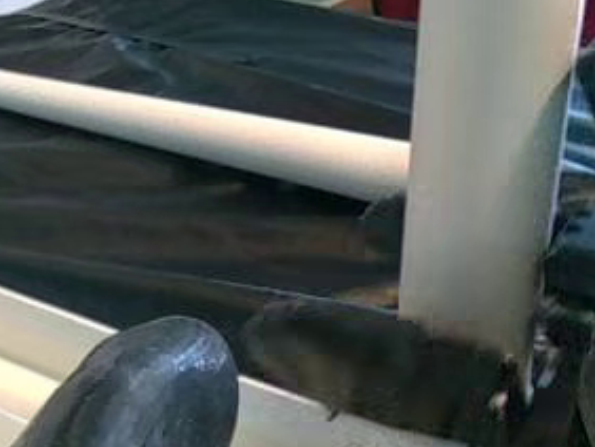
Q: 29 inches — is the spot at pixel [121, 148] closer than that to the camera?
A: yes
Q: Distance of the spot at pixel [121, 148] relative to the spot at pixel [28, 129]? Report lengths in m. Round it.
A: 0.07 meters
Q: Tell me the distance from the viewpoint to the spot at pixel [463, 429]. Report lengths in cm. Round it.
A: 20 centimeters
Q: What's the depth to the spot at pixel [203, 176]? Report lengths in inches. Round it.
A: 19 inches
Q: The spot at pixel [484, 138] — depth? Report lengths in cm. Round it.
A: 18 centimeters
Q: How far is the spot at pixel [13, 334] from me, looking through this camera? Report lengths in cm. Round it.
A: 32 centimeters
